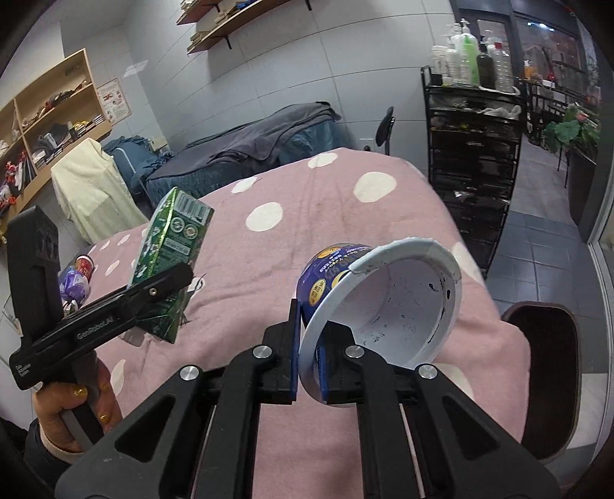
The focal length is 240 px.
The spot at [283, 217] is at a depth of 38.6cm.
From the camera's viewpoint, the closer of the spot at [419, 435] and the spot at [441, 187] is the spot at [419, 435].
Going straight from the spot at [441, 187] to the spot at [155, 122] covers 305.3cm.
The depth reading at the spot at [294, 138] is 89.6cm.
